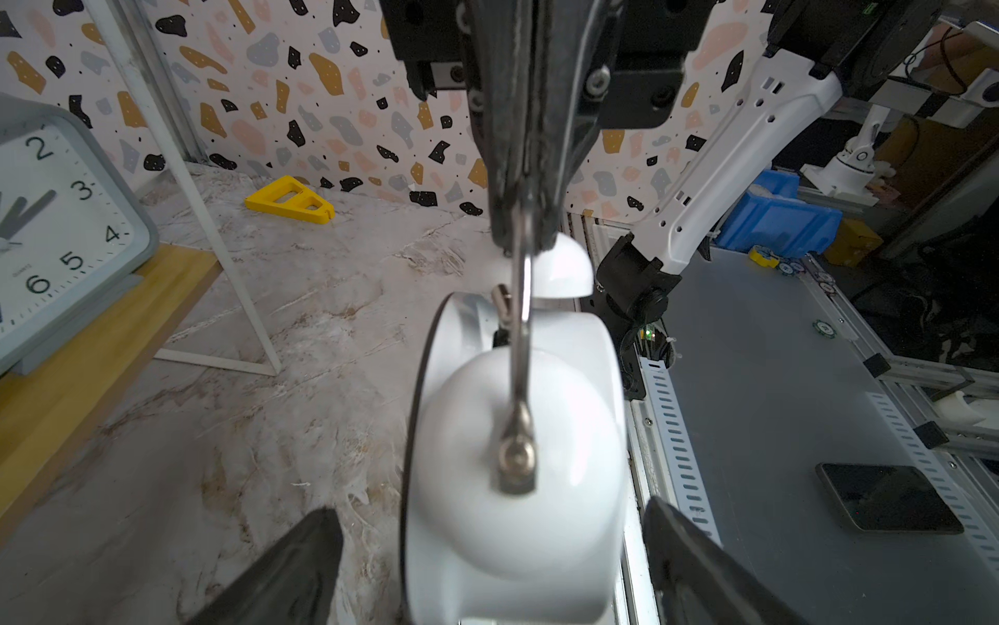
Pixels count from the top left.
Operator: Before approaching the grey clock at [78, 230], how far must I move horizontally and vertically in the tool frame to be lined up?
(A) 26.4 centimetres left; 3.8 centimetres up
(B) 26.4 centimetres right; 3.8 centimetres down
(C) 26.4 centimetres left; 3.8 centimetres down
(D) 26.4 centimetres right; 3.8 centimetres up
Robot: (A)
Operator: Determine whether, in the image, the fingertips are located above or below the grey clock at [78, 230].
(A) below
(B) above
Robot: (A)
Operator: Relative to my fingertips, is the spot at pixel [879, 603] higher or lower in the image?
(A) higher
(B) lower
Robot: (B)
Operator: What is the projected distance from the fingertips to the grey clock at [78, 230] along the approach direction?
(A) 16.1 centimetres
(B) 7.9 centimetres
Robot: (A)
